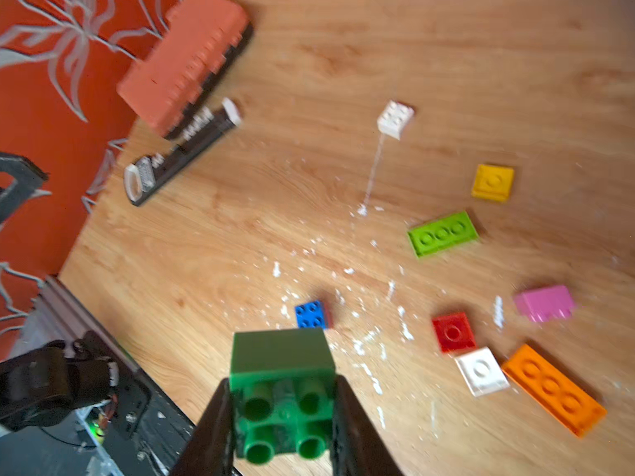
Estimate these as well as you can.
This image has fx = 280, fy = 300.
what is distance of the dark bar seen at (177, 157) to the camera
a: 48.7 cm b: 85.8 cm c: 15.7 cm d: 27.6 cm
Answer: a
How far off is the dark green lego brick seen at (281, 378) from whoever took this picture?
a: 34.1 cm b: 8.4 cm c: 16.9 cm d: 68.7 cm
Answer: b
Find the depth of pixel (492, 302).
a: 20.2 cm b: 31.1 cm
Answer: b
